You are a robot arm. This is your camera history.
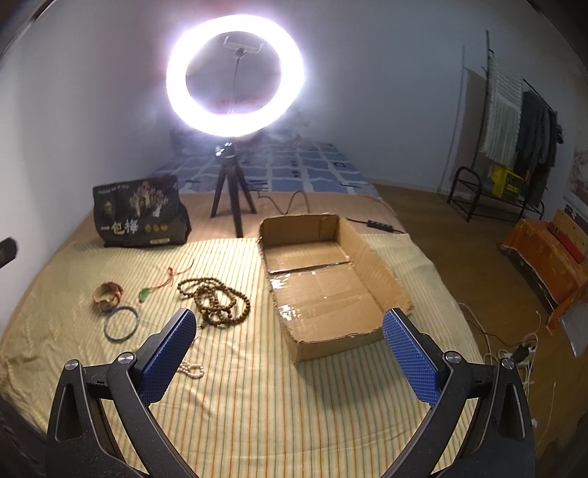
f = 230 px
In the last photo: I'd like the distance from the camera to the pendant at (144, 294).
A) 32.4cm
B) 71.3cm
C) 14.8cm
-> A) 32.4cm
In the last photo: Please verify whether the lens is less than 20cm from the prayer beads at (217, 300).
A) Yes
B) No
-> B) No
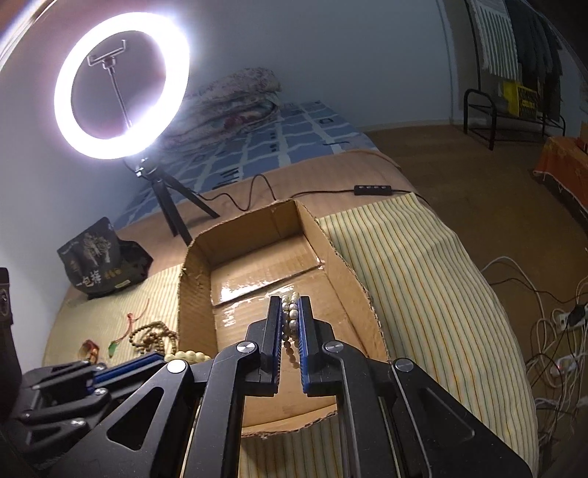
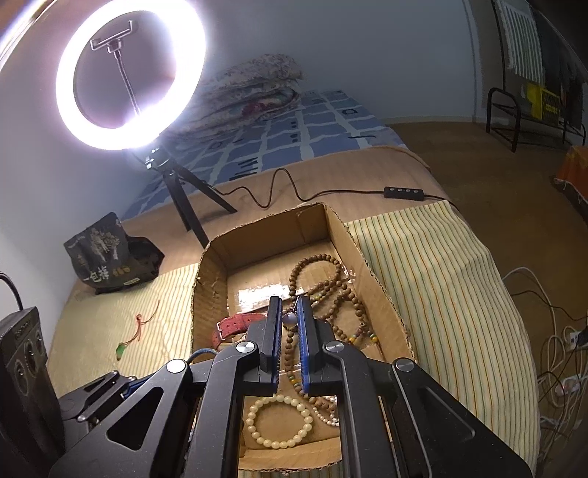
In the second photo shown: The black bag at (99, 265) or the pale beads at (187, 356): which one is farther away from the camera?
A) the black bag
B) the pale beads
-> A) the black bag
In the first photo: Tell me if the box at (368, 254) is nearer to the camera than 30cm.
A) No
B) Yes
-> A) No
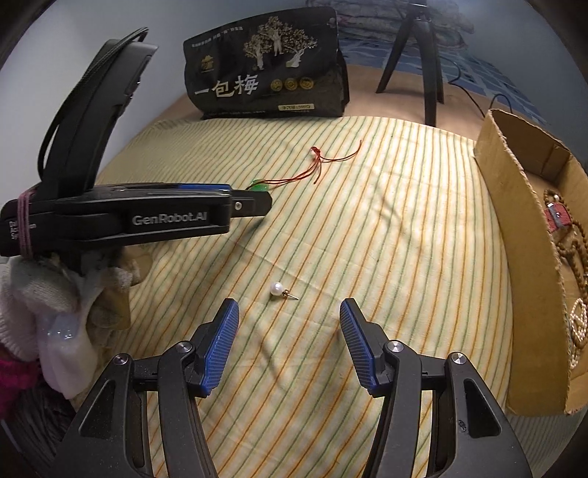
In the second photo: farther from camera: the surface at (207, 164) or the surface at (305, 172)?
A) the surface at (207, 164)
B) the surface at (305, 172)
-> A) the surface at (207, 164)
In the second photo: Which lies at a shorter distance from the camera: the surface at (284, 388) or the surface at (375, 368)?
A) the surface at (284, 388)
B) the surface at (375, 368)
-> B) the surface at (375, 368)
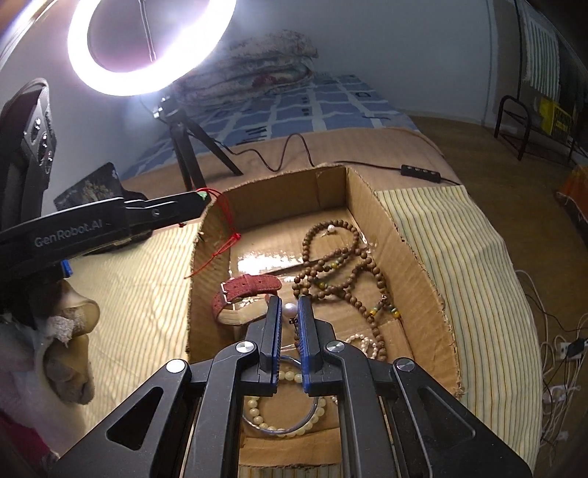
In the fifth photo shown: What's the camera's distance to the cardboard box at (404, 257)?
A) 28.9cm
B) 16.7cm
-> B) 16.7cm
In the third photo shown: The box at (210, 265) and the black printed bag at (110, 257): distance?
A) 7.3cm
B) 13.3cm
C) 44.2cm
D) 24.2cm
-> D) 24.2cm
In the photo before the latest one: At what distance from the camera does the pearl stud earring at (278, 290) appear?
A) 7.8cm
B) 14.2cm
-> B) 14.2cm
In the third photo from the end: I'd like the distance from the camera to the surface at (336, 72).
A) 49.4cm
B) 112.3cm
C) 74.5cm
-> B) 112.3cm
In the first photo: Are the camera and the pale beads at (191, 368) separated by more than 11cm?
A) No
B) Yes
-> B) Yes
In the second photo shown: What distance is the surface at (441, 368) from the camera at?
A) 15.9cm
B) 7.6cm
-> A) 15.9cm
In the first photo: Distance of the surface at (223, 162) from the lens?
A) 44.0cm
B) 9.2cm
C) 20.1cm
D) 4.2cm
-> A) 44.0cm
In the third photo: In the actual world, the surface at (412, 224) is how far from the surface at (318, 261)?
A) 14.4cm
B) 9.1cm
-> A) 14.4cm
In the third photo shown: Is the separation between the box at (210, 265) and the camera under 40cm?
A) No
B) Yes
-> B) Yes
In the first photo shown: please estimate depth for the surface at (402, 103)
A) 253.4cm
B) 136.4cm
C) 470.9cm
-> B) 136.4cm
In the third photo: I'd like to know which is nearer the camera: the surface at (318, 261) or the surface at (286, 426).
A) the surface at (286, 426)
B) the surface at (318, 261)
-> A) the surface at (286, 426)
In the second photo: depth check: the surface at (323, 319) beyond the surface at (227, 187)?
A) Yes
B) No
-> B) No
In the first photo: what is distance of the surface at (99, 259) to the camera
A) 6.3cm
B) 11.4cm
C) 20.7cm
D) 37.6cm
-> D) 37.6cm
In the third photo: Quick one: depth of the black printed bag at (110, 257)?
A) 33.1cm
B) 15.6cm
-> A) 33.1cm
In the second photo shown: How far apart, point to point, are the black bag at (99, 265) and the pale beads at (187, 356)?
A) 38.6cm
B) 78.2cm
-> A) 38.6cm
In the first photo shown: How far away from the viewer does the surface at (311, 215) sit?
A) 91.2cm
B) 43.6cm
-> B) 43.6cm
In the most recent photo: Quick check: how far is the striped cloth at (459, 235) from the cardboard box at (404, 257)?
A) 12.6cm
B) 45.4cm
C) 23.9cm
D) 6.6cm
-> A) 12.6cm
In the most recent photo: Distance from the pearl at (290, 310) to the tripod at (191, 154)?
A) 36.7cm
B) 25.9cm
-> B) 25.9cm
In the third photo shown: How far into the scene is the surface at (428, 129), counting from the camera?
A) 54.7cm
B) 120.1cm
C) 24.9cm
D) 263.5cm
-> B) 120.1cm
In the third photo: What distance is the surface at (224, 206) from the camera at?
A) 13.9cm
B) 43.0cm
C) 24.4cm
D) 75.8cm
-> B) 43.0cm
